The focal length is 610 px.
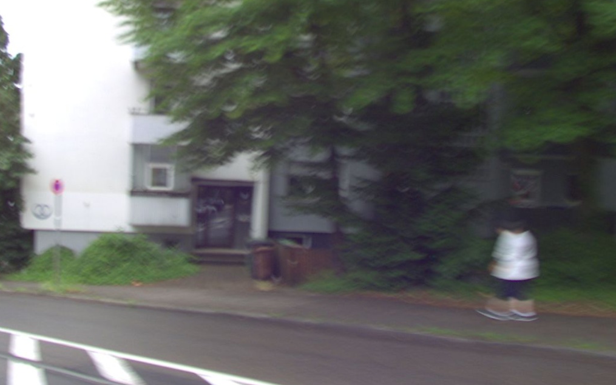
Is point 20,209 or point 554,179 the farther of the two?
point 554,179

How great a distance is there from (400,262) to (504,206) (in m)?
2.44

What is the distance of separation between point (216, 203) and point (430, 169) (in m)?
16.4

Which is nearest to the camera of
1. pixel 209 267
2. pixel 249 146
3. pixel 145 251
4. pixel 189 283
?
pixel 249 146

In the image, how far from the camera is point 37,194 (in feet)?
68.8

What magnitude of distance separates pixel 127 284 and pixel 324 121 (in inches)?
307

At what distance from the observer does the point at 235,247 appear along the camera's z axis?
2228 centimetres

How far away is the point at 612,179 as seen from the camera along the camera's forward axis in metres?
22.9

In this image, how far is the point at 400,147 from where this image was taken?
12.8 metres

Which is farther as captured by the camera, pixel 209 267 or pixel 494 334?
pixel 209 267

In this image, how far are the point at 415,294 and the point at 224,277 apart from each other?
6760 mm

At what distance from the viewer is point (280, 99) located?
35.6ft

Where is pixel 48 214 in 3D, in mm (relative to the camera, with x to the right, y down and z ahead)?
(-9386, 765, 21004)

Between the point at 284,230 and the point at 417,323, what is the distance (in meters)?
12.4

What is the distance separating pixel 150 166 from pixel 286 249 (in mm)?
6644

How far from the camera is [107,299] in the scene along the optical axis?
13.4m

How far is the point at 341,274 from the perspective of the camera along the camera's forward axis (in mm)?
14445

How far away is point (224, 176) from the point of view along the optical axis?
22.2 metres

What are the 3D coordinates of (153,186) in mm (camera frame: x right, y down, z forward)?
(-5341, -198, 20521)

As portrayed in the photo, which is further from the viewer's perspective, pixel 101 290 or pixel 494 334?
pixel 101 290

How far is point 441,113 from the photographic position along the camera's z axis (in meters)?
12.2

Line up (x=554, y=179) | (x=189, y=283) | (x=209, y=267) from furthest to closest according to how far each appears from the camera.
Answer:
1. (x=554, y=179)
2. (x=209, y=267)
3. (x=189, y=283)

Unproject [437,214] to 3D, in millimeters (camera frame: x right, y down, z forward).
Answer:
(2558, 439, 12602)
